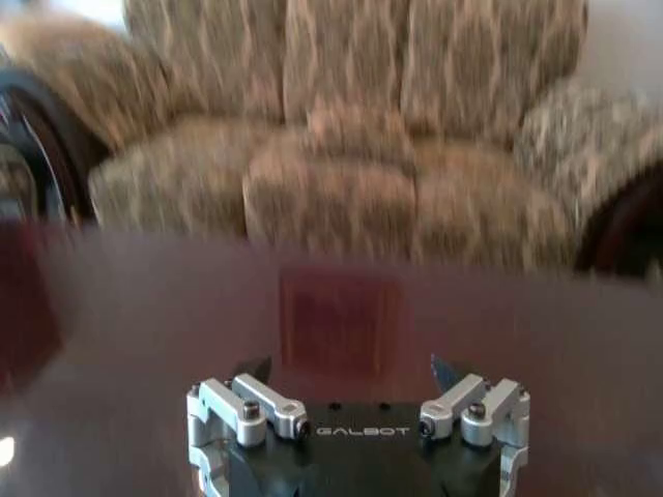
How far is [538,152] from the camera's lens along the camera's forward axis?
1.342 m

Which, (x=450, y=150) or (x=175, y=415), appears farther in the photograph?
(x=450, y=150)

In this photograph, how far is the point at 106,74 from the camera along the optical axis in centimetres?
126.5

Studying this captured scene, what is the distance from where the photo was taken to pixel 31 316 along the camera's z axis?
54.4 cm

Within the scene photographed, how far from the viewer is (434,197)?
1.111 m

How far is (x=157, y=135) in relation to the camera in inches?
54.04

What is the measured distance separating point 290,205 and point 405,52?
83.4 cm

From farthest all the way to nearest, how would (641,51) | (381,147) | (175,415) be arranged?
(641,51) → (381,147) → (175,415)

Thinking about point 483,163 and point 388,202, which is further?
point 483,163

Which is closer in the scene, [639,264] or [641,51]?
[639,264]

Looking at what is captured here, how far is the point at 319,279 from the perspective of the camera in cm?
66.8

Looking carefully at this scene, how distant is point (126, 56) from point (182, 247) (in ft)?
3.539

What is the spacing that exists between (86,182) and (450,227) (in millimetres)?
1238

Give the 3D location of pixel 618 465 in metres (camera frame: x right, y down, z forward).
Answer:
(0.361, 0.202, 0.421)

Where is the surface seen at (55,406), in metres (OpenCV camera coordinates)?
(-0.359, 0.149, 0.429)

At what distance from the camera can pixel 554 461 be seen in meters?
0.418

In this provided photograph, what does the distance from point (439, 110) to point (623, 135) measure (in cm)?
67.0

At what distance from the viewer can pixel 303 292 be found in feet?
2.083

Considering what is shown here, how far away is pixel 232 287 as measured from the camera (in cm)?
63.2

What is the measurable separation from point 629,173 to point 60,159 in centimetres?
179.5

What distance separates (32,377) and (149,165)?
2.586ft

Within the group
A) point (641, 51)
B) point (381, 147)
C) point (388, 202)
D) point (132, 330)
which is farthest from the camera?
point (641, 51)

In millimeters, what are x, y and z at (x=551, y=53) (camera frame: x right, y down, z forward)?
(928, -637, 1420)
